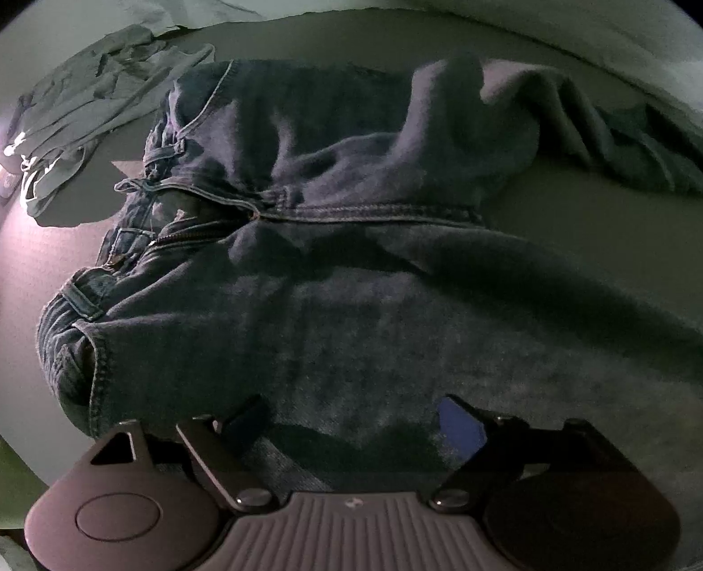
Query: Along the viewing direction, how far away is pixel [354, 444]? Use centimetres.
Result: 15.6 cm
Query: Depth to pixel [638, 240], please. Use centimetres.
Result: 20.7 cm
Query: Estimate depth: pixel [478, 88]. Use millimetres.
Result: 194 mm
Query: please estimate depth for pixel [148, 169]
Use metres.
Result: 0.249 m
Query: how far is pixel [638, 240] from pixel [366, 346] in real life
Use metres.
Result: 0.252 m
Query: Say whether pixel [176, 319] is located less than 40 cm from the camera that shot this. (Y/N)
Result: Y
